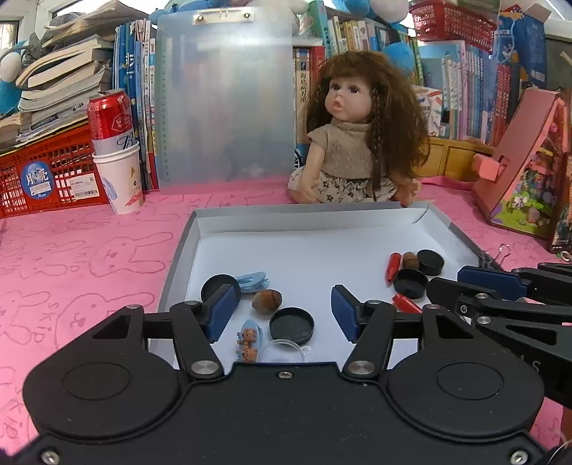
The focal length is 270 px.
Operator: Can you see the brown acorn-like nut?
Robot: Yep
Operator: Check the photo: how much farther is the surface at (73,231) than the surface at (63,307)?
Robot: 12.1 centimetres
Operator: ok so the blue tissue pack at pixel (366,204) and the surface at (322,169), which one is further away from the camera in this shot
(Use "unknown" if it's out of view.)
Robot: unknown
Operator: Give a pixel on a round black plastic cap, and its distance along the optical axis in cm. (Use "unknown" if it's out of view.)
Robot: (291,324), 19.6 centimetres
